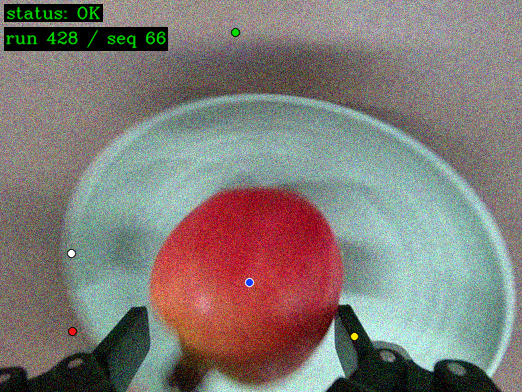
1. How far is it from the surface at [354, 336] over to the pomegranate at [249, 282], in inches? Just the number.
1.8
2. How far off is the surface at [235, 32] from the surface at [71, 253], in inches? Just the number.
5.8
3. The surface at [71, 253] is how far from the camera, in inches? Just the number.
7.0
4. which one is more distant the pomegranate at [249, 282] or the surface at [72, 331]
surface at [72, 331]
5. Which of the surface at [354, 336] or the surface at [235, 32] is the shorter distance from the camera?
surface at [354, 336]
